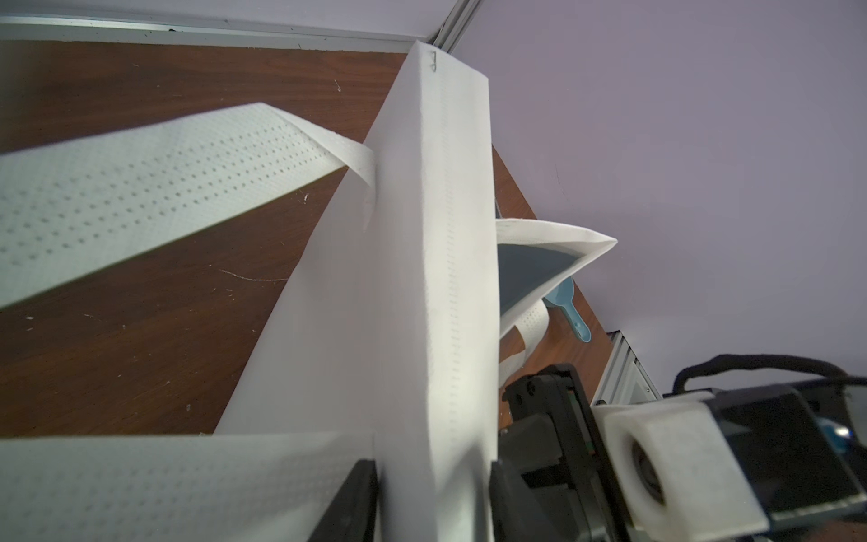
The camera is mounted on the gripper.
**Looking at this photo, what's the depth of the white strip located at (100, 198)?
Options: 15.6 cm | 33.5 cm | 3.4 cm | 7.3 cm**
7.3 cm

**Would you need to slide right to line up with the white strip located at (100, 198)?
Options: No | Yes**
No

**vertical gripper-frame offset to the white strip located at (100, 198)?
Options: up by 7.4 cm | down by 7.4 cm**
up by 7.4 cm

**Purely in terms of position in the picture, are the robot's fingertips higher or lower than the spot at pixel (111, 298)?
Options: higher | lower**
lower

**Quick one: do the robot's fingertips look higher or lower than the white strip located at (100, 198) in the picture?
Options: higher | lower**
lower

